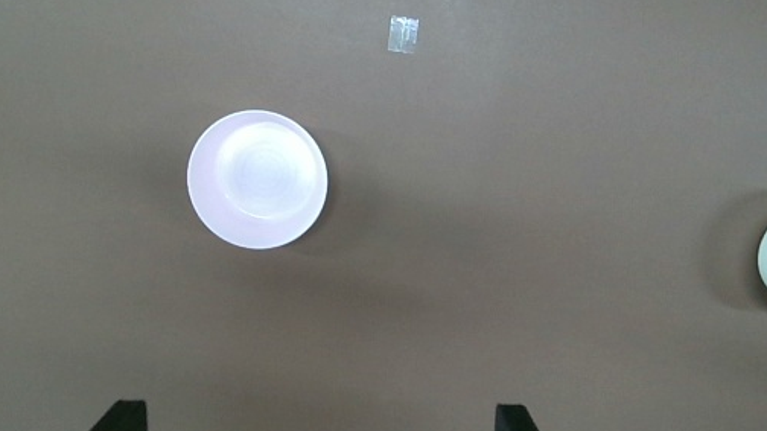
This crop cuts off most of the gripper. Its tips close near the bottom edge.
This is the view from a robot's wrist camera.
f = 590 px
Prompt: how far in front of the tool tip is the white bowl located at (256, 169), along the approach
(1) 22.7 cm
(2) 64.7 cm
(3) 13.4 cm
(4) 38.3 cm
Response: (4)

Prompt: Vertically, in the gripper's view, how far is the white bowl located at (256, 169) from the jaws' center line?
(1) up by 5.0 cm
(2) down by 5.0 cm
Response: (1)

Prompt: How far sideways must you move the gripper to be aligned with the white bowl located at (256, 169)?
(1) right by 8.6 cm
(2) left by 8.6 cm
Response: (2)

